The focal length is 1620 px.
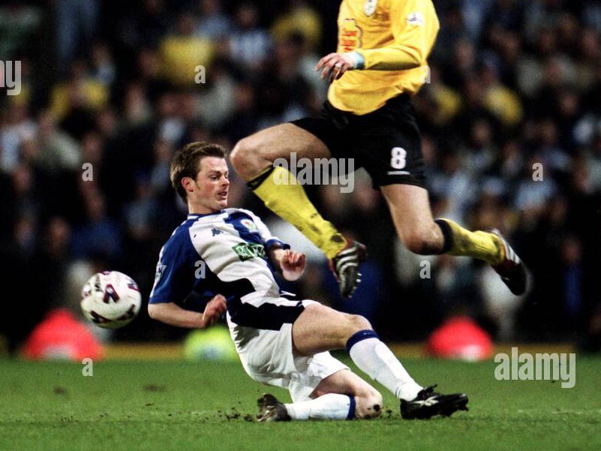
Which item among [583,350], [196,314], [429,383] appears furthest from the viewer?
[583,350]

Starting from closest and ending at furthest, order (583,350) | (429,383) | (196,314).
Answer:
(196,314) < (429,383) < (583,350)

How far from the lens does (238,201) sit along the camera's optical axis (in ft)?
52.2

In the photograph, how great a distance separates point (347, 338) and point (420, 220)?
1.00 metres

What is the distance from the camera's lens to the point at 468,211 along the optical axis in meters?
16.6

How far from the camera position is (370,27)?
9.13 m

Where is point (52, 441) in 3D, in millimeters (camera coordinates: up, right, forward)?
(-1060, -1215, 7971)

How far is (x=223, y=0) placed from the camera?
18590 millimetres

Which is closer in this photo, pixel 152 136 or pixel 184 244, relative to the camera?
pixel 184 244

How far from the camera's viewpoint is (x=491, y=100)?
17.6m

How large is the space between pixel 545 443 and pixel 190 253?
2047 millimetres

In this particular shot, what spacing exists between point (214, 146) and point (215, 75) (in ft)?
29.6

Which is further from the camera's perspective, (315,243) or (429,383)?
(429,383)

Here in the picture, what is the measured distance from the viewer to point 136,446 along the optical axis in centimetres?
779

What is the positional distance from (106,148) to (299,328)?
339 inches

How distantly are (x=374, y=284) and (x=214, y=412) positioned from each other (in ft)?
21.4

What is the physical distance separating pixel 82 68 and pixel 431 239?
946 cm

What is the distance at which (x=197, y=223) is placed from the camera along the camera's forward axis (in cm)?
844

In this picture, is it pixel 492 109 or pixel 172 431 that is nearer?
pixel 172 431

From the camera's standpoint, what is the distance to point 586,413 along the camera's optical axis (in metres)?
9.45

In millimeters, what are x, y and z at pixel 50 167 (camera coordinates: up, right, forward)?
(581, -2511, 16297)

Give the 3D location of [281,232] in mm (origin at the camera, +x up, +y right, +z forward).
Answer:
(-67, -185, 15996)

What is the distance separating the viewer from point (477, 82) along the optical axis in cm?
1738
